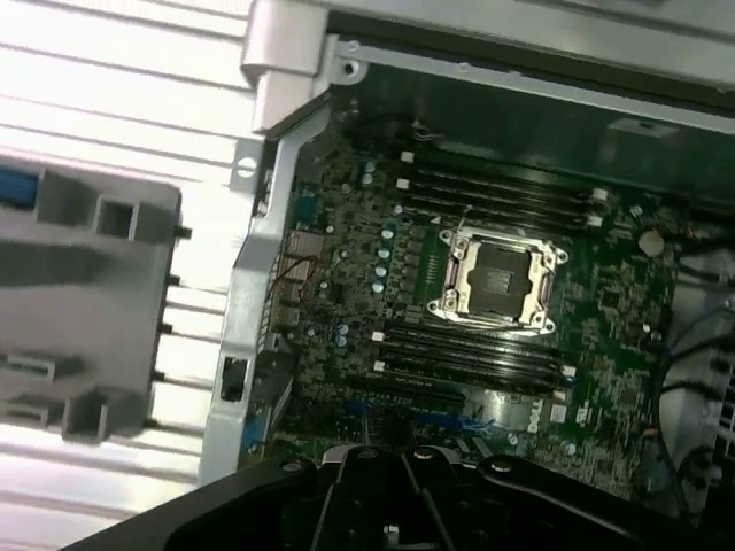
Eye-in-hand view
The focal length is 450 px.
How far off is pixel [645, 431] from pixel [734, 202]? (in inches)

7.4 in.

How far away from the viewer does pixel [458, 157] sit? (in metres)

0.346 m.

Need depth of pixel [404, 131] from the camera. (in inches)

12.5 in.

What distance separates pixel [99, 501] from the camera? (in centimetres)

37.0 cm.

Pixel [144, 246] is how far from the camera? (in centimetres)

36.5 cm.

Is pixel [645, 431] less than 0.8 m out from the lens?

Yes.

